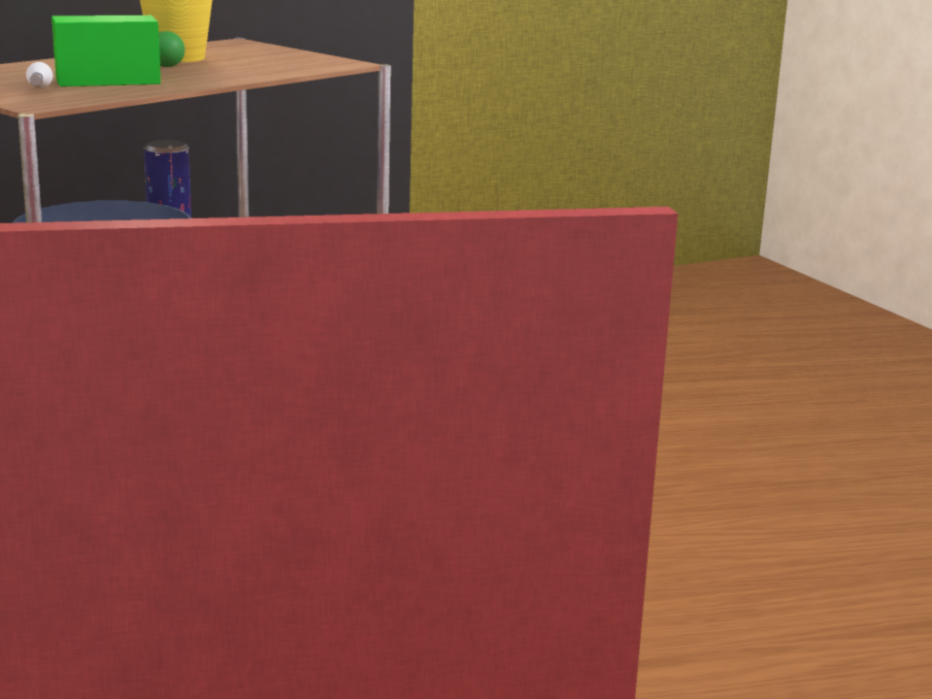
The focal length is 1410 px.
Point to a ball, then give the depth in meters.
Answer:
(170, 49), 1.572 meters

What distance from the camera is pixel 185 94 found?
1.455 m

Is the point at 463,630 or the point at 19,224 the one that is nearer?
the point at 19,224

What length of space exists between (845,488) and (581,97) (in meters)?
1.723

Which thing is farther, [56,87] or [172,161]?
[172,161]

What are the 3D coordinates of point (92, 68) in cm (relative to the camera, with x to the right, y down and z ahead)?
(-38.7, -29.2, 146.6)

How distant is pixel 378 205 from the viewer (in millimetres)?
1713

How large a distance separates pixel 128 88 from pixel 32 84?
9.6cm

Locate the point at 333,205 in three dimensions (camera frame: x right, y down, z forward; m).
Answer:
(-0.191, -0.208, 2.039)

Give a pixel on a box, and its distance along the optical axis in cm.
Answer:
(106, 50), 146.4 cm

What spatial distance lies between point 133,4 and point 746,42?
3152 millimetres

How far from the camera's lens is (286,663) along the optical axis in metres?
1.083

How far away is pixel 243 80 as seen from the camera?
5.037 feet

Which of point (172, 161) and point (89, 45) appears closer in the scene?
point (89, 45)

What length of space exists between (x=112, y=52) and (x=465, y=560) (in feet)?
2.322

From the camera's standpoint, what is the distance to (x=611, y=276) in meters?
1.029

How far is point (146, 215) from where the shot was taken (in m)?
1.641

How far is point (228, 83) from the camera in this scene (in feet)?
4.973

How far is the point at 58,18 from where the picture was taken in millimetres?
1463
